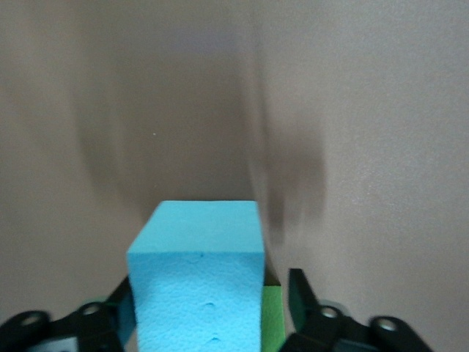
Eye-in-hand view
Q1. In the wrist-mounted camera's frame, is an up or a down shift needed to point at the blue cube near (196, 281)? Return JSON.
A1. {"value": "up"}

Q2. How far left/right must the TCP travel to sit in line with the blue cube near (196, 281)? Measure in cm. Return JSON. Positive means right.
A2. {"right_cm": -0.7}

